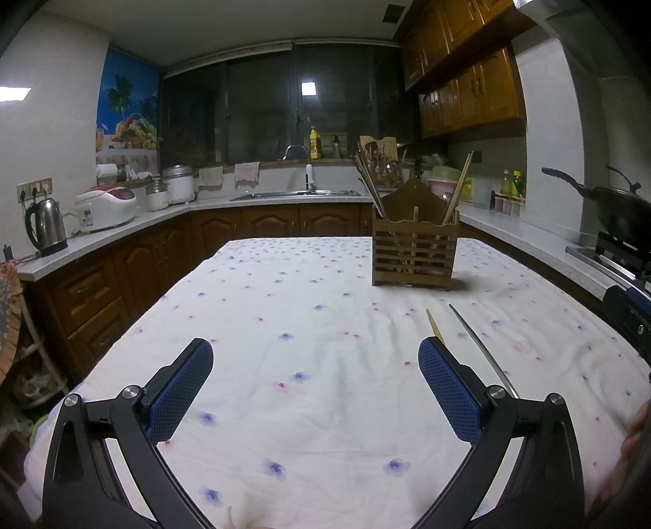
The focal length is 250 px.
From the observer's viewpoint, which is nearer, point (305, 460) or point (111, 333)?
point (305, 460)

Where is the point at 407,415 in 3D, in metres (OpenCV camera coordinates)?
(0.080, 0.126, 0.176)

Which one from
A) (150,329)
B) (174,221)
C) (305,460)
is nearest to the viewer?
(305,460)

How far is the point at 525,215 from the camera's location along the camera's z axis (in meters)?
0.782

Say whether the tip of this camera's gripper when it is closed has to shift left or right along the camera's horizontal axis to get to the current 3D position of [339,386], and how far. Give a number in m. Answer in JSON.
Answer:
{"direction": "right", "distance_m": 0.025}

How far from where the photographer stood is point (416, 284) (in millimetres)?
410

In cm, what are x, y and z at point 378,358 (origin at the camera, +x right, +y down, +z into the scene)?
(7.0, 9.8, 25.2)

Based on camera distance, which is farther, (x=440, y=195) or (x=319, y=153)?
(x=319, y=153)

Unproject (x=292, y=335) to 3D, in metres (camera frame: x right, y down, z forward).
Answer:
(-0.025, 0.083, 0.300)

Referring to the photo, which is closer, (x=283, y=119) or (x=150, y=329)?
(x=150, y=329)

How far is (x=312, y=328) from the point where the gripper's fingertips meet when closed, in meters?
0.187

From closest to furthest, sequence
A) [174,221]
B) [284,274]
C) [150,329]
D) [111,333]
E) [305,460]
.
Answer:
[305,460], [150,329], [284,274], [111,333], [174,221]

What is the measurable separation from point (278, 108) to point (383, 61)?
1.070m

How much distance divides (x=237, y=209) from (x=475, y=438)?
151.8cm

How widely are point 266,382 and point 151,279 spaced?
1.155 meters

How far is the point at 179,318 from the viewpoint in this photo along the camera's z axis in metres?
0.327

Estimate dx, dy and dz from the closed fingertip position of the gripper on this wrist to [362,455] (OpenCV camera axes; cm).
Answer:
(3.7, 10.5, 1.5)

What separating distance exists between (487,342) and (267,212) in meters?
1.341

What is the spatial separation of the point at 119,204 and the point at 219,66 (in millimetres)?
1780

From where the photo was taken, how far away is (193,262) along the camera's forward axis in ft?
5.002

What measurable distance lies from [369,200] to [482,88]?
3.088 feet

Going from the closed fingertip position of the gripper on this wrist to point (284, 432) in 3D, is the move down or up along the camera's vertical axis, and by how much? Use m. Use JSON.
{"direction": "down", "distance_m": 0.097}

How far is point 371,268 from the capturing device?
50.1cm

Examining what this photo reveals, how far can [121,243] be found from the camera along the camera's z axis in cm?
85.8

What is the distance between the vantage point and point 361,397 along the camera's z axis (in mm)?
203

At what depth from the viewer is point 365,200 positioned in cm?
136.5

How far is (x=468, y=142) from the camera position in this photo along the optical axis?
1.470m
